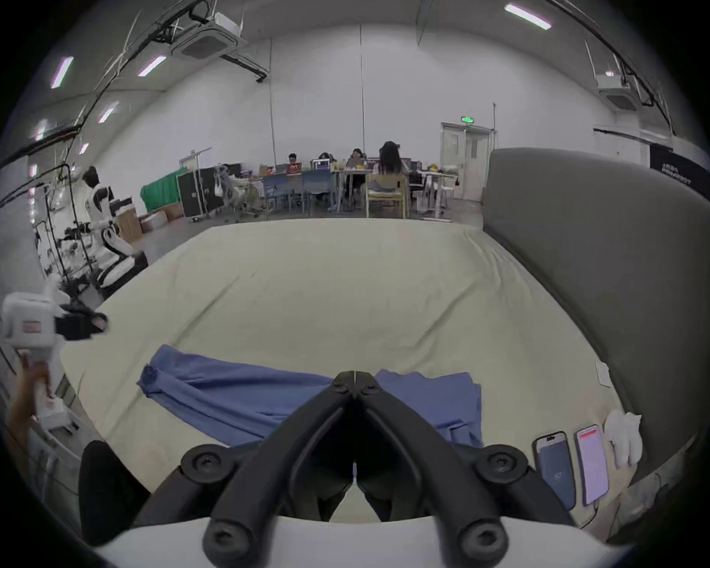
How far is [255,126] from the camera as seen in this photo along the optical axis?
4.849 meters

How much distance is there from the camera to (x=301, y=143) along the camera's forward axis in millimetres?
5094

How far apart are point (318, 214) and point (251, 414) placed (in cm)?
372.9

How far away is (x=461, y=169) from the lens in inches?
201.38

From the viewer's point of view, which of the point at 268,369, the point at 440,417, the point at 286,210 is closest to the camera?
the point at 440,417

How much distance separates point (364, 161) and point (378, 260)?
380.6cm

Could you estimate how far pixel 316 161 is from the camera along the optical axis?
3661 mm

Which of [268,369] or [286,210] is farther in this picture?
[286,210]

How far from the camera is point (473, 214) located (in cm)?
399.4

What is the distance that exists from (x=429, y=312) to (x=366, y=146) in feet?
19.284

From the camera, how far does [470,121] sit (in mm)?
4229

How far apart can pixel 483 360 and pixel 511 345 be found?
0.100 meters

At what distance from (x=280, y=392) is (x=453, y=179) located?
367.0 centimetres

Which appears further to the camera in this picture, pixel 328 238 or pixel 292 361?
pixel 328 238

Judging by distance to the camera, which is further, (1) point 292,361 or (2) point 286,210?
(2) point 286,210

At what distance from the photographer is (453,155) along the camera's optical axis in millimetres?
4947

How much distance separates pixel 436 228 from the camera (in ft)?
3.759

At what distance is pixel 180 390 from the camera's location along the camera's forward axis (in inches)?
11.51

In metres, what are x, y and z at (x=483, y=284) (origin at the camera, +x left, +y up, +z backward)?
(-0.420, -0.002, -0.625)

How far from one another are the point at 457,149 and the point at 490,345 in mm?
6447

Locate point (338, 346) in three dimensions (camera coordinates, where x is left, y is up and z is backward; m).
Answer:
(0.034, -0.133, -0.443)

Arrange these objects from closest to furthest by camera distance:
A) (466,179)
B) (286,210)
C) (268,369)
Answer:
(268,369) → (286,210) → (466,179)

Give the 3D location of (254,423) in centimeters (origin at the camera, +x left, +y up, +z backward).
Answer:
(16.0, -22.2, -27.2)
